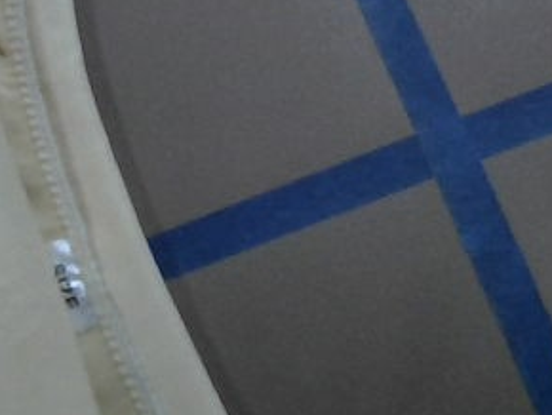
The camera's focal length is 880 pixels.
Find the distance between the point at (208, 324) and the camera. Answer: Approximately 18.1 cm.
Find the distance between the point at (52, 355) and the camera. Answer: Approximately 17.3 cm.
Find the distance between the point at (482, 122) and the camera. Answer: Approximately 18.3 cm.
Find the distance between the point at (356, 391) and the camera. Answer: Approximately 17.6 cm.
